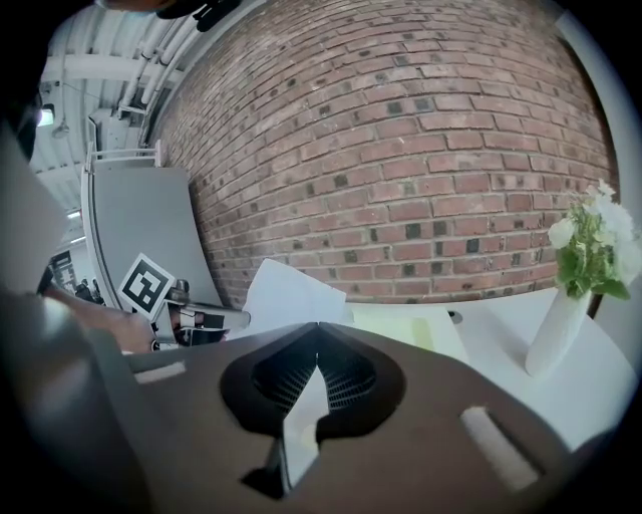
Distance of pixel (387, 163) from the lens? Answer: approx. 358mm
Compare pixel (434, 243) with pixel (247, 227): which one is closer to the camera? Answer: pixel (434, 243)
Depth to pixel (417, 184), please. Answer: approx. 345mm
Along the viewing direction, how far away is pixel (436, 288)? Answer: approx. 400mm
